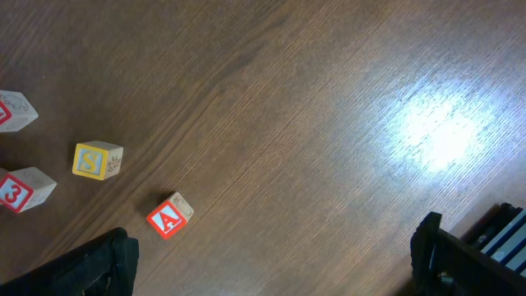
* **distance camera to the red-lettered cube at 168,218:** 26.2 cm
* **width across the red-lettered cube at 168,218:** 3.9 cm
